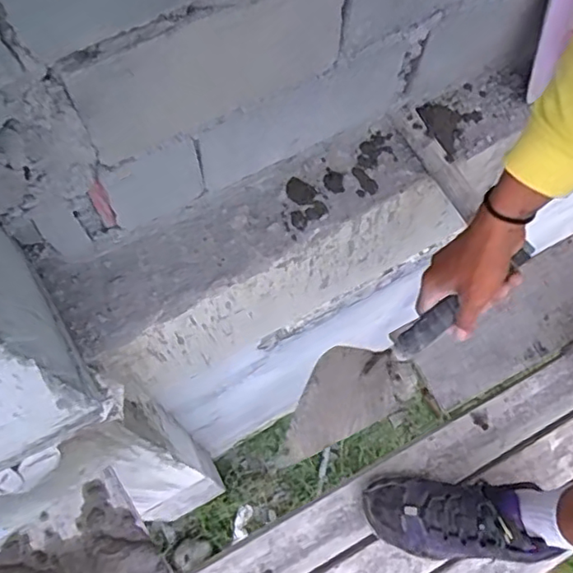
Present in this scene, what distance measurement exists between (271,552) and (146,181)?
555 millimetres

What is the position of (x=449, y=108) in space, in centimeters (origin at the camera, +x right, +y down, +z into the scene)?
(30.5, -33.2, 108.7)

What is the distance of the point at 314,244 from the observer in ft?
3.419

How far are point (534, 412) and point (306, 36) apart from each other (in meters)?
0.635

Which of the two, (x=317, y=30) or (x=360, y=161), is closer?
(x=317, y=30)

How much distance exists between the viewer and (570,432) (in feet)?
2.825

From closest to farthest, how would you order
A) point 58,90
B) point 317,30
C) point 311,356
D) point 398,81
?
point 58,90 → point 317,30 → point 398,81 → point 311,356

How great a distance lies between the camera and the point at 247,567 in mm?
780

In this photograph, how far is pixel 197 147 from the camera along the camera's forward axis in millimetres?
869

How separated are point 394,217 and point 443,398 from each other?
1.331 ft

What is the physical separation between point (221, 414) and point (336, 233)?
59.65 inches

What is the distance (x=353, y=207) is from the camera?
40.74 inches

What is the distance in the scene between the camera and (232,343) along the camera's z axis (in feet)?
4.087

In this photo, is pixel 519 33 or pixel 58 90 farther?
pixel 519 33

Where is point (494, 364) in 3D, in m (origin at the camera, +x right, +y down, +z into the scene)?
(0.310, 0.116, 0.870)

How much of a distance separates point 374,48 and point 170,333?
22.42 inches

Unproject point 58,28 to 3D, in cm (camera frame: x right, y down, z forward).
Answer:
(-23.1, -26.1, 58.9)

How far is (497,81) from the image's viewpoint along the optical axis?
1.109m

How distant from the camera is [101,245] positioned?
0.947 m

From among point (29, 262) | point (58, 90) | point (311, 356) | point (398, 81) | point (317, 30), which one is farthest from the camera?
point (311, 356)

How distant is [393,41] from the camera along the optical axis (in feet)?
2.953

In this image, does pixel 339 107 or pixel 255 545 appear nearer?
pixel 255 545

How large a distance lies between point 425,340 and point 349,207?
0.472 meters
